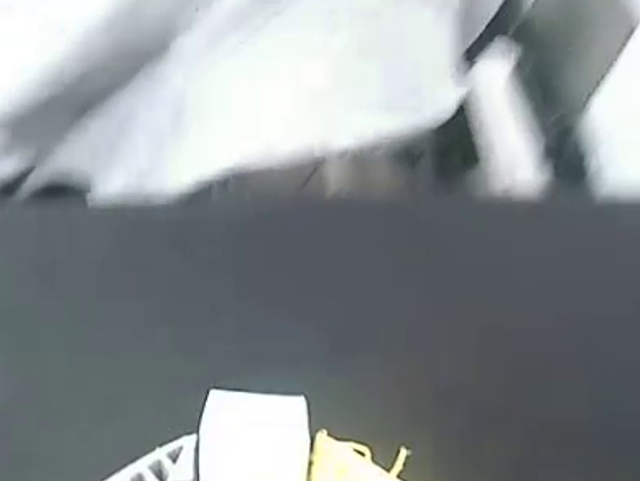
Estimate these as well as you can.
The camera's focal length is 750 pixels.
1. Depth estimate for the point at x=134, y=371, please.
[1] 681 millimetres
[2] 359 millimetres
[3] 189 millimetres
[2]
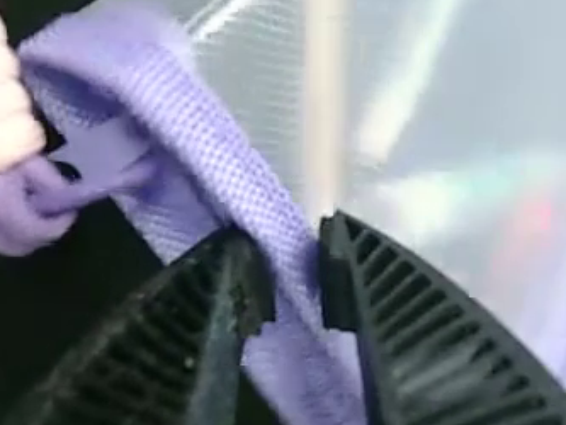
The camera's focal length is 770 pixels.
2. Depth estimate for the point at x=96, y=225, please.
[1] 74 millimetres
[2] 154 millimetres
[2]
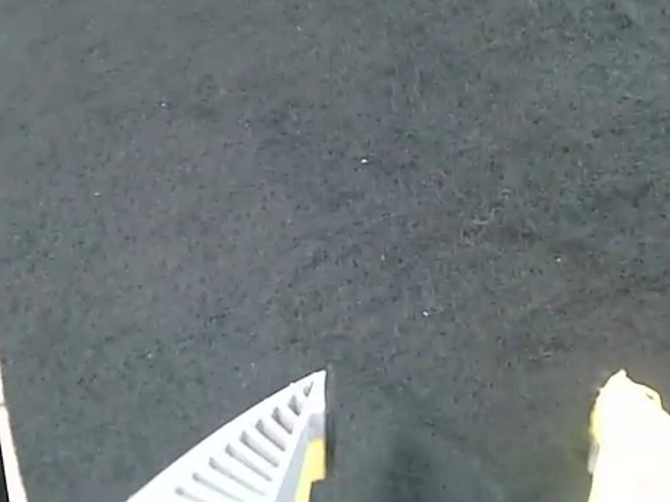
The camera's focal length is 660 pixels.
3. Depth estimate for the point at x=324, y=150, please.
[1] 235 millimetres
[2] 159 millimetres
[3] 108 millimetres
[2]
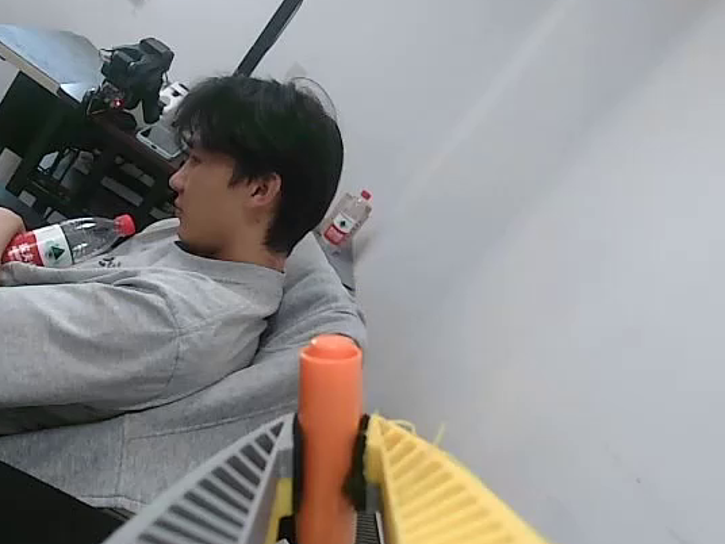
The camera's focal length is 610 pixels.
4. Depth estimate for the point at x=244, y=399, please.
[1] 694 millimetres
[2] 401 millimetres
[1]
